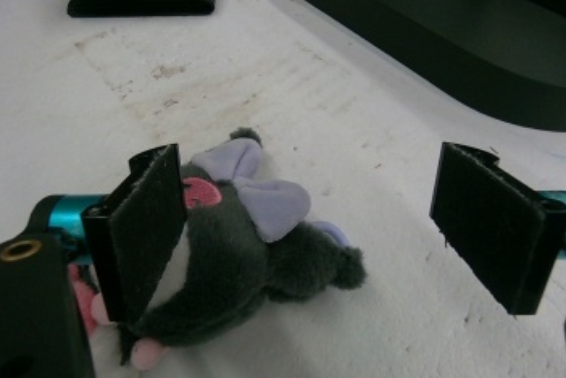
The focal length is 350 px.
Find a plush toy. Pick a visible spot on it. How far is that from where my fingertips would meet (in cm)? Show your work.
Where the fingertips would meet: at (307, 204), depth ≈ 11.2 cm
Plush toy: at (253, 256), depth ≈ 11.2 cm
Ahead = object depth - fingertip depth = 11.2 - 11.2 = 0.0 cm
Right of the fingertips ≈ -1.7 cm
Down from the fingertips ≈ 1.7 cm
Distance = √(ahead² + right² + down²) = √(0.0² + (-1.7)² + 1.7²) = 2.4 cm
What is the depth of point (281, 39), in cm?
24.6
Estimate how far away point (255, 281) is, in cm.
11.2
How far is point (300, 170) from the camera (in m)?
0.182
